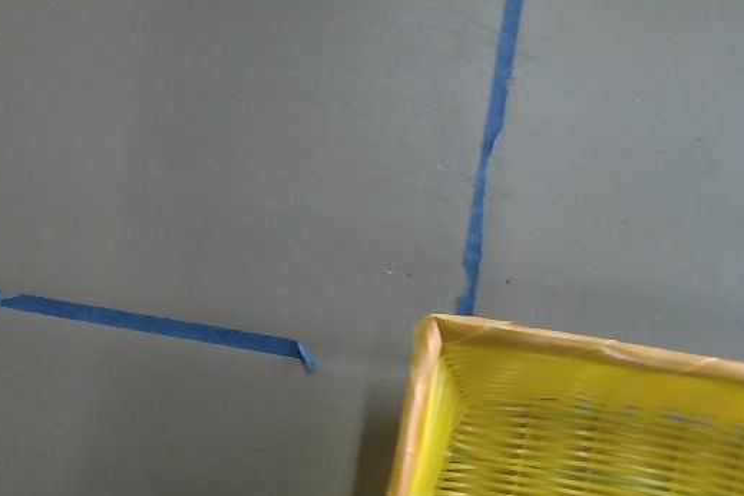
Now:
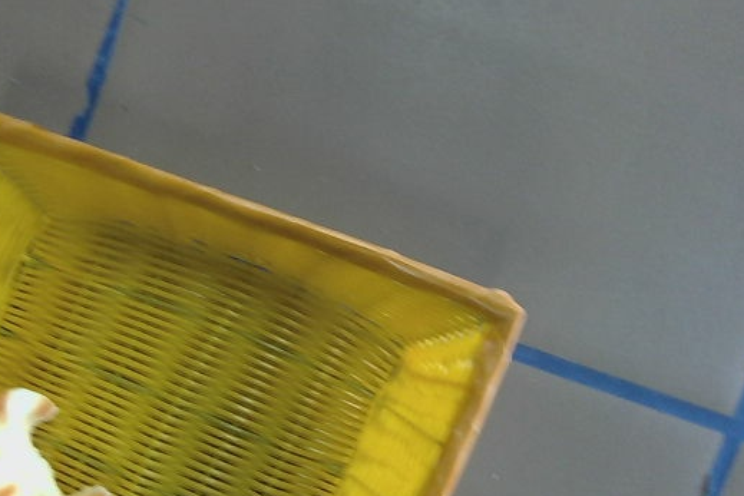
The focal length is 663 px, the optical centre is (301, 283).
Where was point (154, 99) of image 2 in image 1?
[534, 268]
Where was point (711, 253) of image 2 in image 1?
out of view
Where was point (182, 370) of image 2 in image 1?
out of view
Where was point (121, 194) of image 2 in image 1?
[586, 376]
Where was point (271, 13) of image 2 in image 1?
[632, 167]
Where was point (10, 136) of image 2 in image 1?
[488, 339]
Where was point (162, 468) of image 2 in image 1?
out of view
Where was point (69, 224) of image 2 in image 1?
[486, 409]
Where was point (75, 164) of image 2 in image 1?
[559, 356]
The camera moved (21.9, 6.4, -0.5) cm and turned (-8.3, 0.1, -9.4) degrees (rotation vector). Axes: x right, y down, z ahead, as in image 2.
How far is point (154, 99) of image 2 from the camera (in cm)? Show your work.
In image 1: (534, 268)
Lens distortion: small
With the camera's turn undone = (534, 268) rotated by (8.3, -0.1, 9.4) degrees = (542, 210)
Disparity in x = 542 − 154 = 388 px
Pixels from centre = 542 − 301 = 241 px
Depth = (focal length × move right − pixels from centre × move ahead) / disparity = (663 × 21.9 − 241 × (-0.5)) / 388 = (14519.7 − (-120.5)) / 388 = 14640.2 / 388 = 37.7 cm
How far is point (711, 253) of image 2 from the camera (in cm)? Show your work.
In image 1: out of view, so can't triangulate
Depth ≈ 36.3 cm
